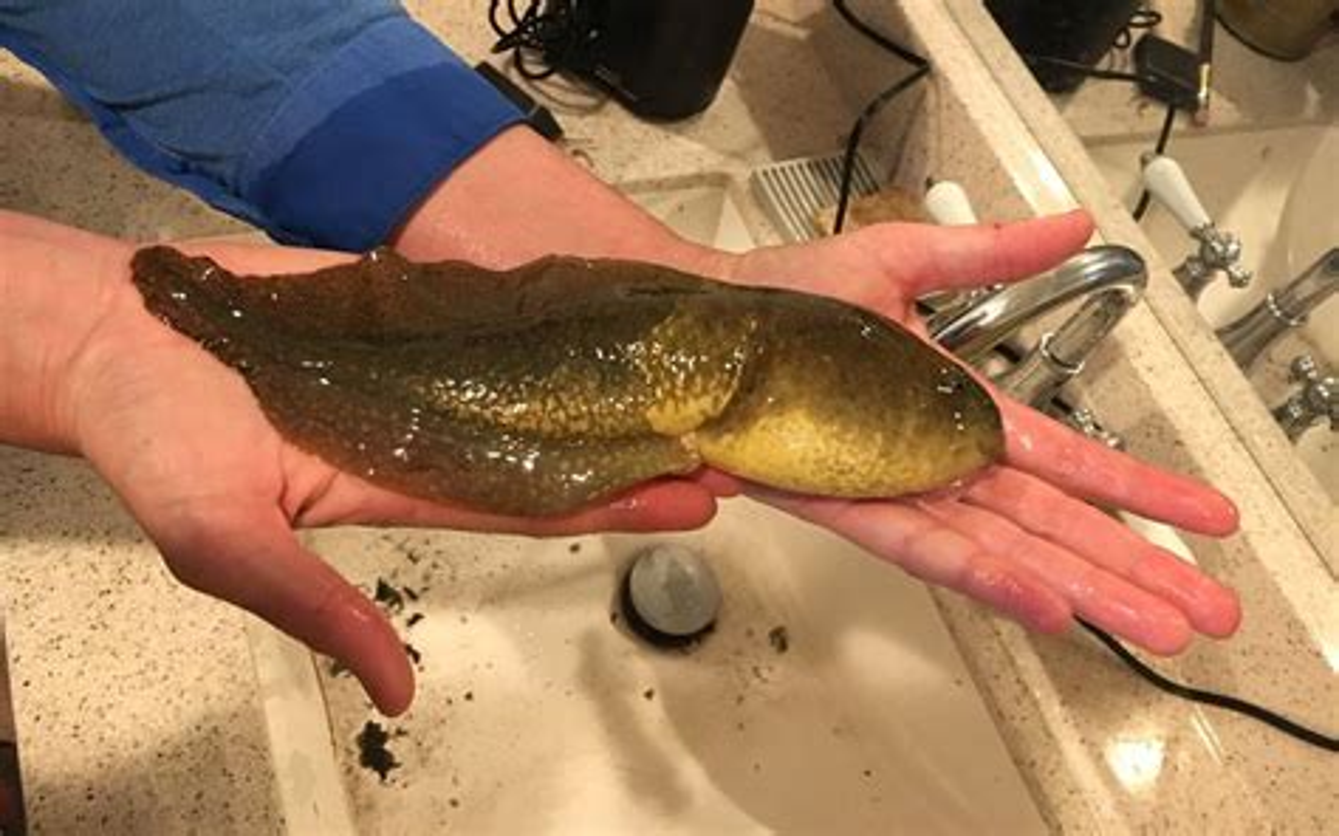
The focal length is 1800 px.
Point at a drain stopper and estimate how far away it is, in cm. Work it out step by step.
Position in the image: (670, 594)
Opposite edges: (656, 546), (682, 642)
Span in pixels = sqrt((682 - 656)^2 + (642 - 546)^2) = 99 px
Actual span: about 3.8 cm
Distance from the camera = focal length * actual span / span in pixels = 1800 * 3.8 / 99 = 69.1 cm
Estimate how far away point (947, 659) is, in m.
0.658
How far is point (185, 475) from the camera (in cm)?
48.4
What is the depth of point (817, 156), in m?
0.762
